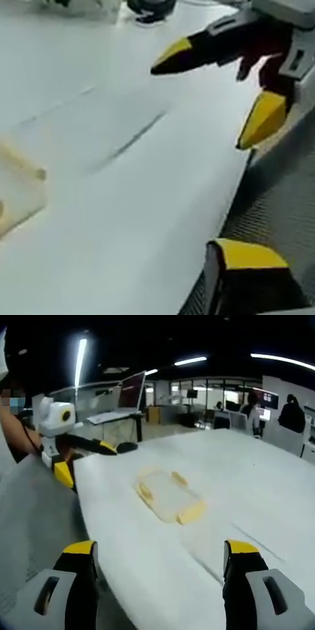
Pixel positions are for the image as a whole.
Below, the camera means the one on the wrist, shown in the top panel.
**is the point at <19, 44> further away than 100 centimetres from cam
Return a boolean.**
false

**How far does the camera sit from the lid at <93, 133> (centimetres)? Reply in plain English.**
Depth: 37.7 centimetres.

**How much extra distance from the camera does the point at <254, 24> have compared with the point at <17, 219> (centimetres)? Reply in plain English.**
It's 5.5 centimetres farther away.

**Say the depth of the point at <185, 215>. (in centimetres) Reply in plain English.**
Looks like 30.9 centimetres.

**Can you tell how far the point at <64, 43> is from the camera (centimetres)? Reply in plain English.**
61.7 centimetres or so.

